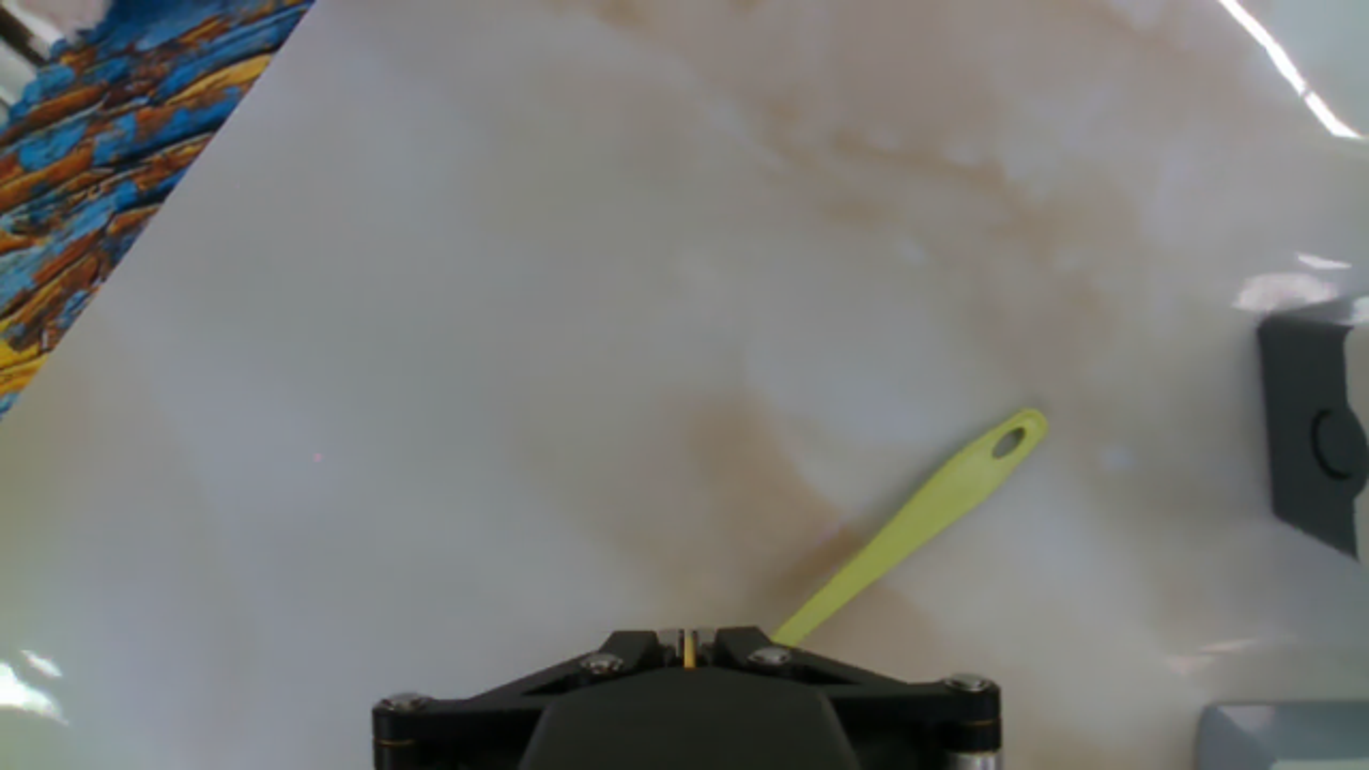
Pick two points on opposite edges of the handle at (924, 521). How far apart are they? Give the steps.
True size ≈ 10.1 cm
Opposite edges: (827, 619), (1035, 411)
Size in pixels = √((1035 − 827)² + (619 − 411)²) = 294 px
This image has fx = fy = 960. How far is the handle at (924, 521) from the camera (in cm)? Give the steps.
Distance = focal length × true size ÷ size in pixels = 960 × 10.1 ÷ 294 = 33.0 cm
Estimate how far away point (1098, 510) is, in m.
0.335
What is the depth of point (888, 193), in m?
0.315
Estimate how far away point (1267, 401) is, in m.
0.326
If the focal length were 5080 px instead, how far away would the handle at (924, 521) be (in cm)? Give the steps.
Distance = focal length × true size ÷ size in pixels = 5080 × 10.1 ÷ 294 = 174.5 cm
